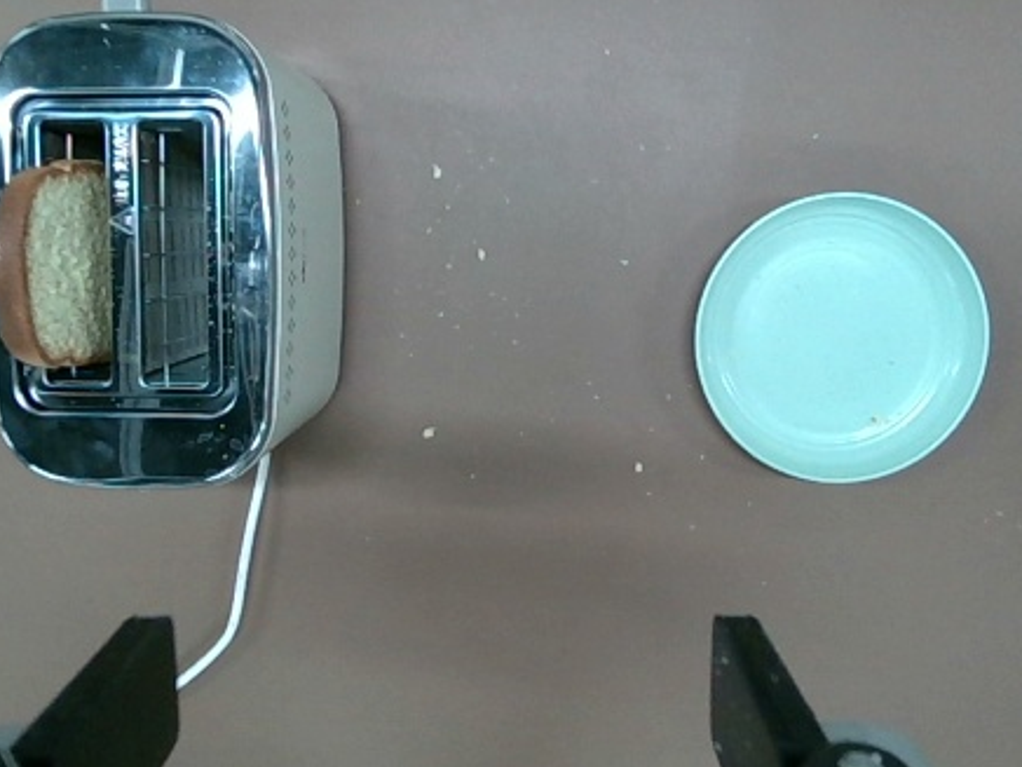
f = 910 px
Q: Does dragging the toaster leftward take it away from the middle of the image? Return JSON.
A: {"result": "yes"}
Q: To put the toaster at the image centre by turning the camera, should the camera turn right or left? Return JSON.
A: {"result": "left"}
